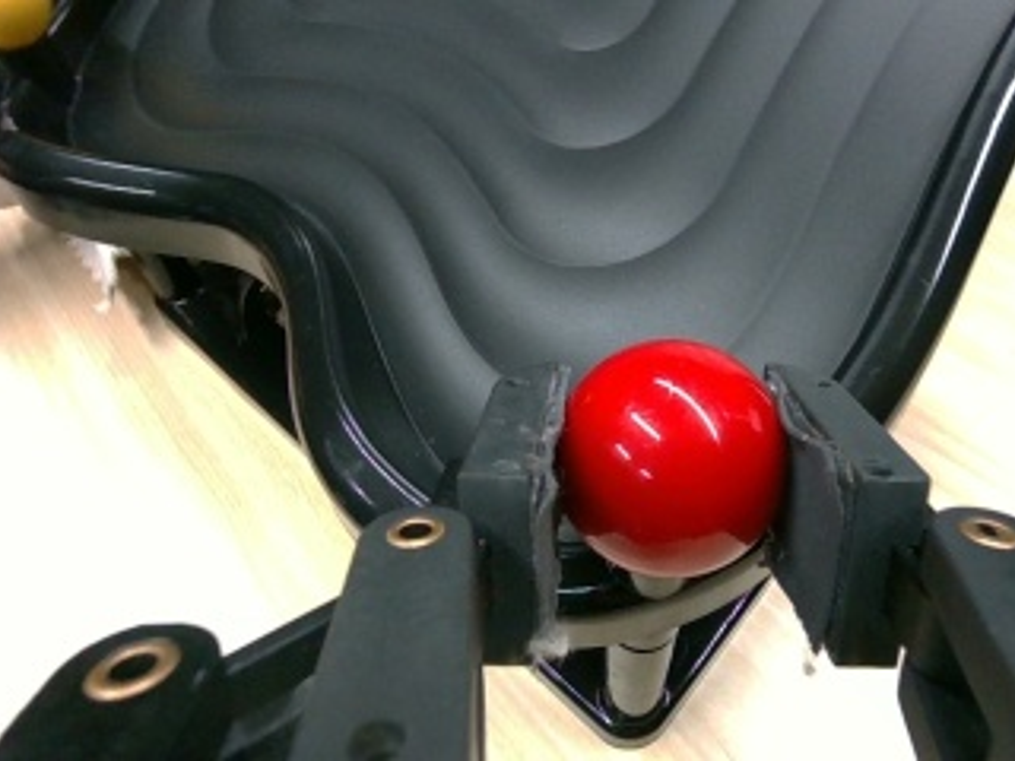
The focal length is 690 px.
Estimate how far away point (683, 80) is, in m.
0.186
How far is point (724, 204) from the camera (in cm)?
17.5
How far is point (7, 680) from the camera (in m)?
0.207
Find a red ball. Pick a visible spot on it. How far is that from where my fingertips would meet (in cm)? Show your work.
Where the fingertips would meet: at (656, 419), depth ≈ 11.2 cm
Red ball: at (670, 435), depth ≈ 8.7 cm
Forward = object depth - fingertip depth = 8.7 - 11.2 = -2.5 cm
Right of the fingertips ≈ 0.0 cm
Down from the fingertips ≈ 0.1 cm
Straight-line distance = sqrt(forward^2 + right^2 + down^2) = sqrt((-2.5)^2 + 0.0^2 + 0.1^2) = 2.5 cm
